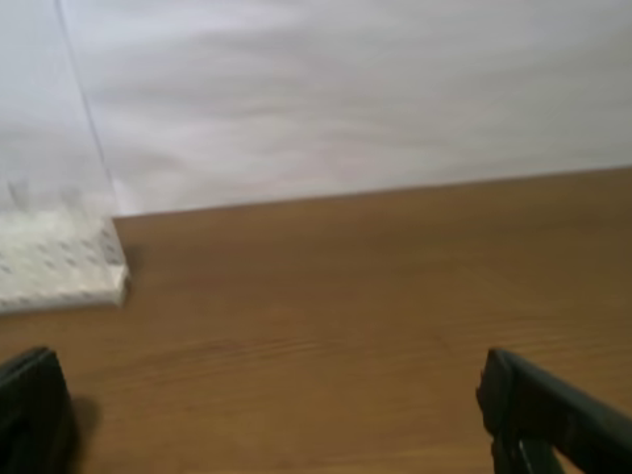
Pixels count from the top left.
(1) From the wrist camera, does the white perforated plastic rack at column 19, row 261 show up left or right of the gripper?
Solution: left
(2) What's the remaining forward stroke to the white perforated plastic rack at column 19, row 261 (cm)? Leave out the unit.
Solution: 25.3
